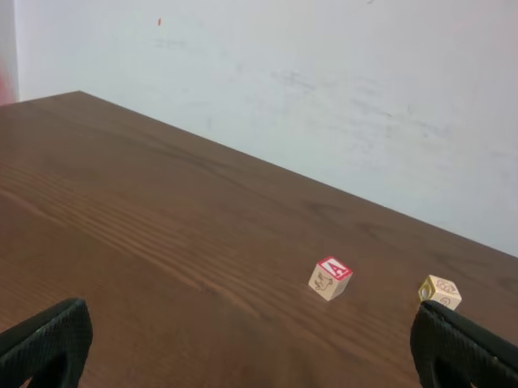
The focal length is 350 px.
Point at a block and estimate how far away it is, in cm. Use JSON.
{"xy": [330, 276], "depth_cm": 36.3}
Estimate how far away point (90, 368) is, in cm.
24.8
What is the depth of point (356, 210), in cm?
56.5
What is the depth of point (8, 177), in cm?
41.2
